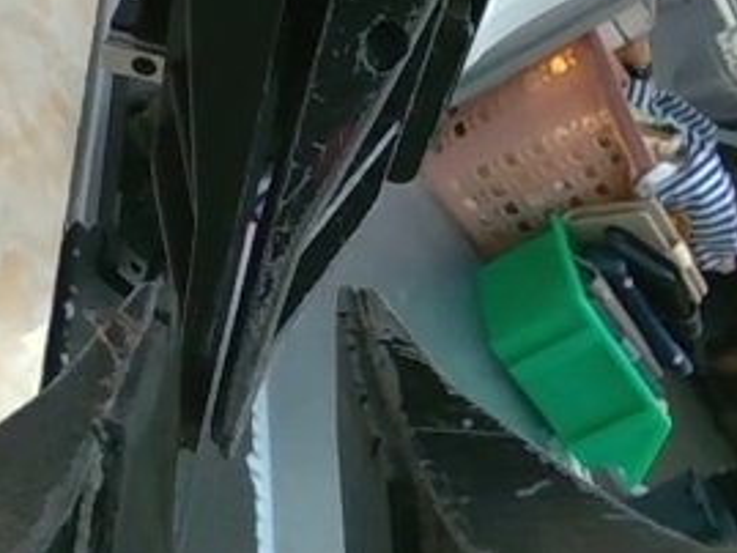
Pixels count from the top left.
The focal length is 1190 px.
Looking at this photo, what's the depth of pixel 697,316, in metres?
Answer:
0.935 metres
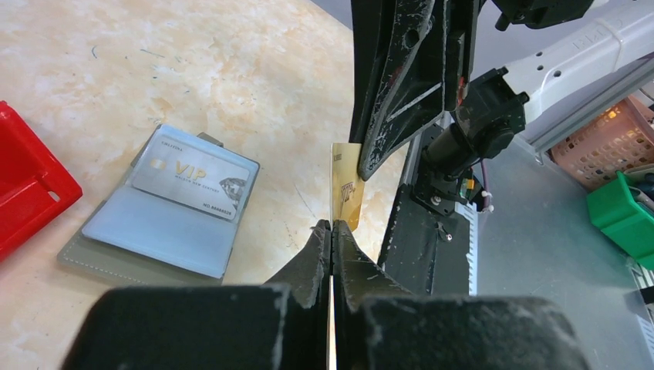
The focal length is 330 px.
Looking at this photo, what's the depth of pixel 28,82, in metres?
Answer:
0.283 metres
